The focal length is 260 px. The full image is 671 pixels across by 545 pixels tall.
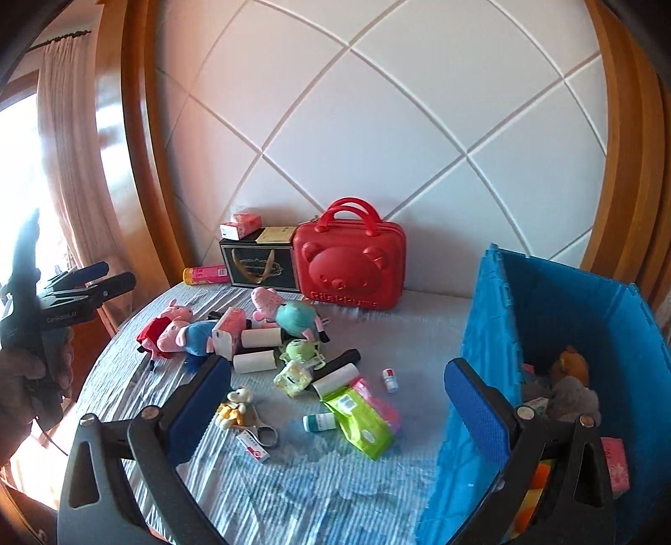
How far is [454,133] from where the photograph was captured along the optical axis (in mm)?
532

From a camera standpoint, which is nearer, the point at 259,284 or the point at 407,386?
the point at 407,386

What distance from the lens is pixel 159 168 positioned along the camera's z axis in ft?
2.48

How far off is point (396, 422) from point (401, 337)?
0.27 meters

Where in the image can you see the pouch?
[362,421]

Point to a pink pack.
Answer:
(614, 467)

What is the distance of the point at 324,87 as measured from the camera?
0.56 m

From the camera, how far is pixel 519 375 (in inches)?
7.51

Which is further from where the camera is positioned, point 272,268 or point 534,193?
point 272,268

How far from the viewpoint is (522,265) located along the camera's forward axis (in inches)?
15.84

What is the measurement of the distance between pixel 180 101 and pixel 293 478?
120.7 centimetres

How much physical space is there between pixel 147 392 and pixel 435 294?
2.997ft

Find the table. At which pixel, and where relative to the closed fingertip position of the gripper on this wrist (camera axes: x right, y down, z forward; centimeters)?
(335, 494), offset (0.0, 33.6, 21.8)

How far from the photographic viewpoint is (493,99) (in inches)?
17.21

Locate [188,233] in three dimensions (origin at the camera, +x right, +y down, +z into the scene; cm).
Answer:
(-64.9, -22.7, 99.8)

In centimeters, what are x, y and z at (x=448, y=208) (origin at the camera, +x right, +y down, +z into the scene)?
(31.7, -21.4, 65.3)

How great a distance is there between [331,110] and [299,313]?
55.3 cm

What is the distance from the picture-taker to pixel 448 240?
0.71m

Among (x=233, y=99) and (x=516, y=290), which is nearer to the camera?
(x=516, y=290)

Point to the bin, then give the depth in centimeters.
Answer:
[478, 356], 29.9 centimeters

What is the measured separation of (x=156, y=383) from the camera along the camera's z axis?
1.780 feet
